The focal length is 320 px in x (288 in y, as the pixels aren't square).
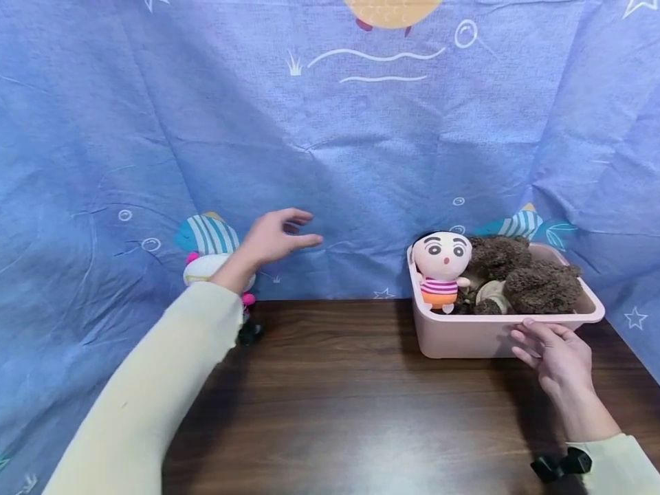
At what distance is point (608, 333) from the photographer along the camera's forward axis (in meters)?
0.634

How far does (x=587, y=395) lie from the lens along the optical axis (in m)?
0.373

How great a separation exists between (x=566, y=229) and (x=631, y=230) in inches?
5.84

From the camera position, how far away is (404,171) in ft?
1.807

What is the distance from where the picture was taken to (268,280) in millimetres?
727

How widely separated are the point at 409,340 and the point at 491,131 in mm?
472

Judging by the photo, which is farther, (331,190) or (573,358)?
(331,190)

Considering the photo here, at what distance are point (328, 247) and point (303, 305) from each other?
19.7 centimetres

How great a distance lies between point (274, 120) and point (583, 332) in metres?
0.789

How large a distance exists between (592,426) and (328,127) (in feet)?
1.877

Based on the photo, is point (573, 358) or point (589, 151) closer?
point (573, 358)

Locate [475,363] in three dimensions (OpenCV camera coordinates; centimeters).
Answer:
(29.2, 25.9, 61.2)

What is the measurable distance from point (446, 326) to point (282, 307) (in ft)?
1.269

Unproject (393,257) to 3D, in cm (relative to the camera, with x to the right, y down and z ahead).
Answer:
(13.7, 2.5, 68.2)

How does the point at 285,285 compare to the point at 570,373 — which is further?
the point at 285,285

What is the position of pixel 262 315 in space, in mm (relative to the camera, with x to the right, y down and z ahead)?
(-150, 172, 747)

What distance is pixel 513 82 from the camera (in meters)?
0.428

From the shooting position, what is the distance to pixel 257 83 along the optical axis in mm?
431

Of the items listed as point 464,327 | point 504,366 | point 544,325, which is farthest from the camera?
point 504,366

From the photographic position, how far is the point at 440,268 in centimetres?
58.5

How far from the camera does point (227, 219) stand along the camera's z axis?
63.5cm

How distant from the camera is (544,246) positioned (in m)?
0.622

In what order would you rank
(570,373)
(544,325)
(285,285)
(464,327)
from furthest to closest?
(285,285) > (464,327) > (544,325) > (570,373)
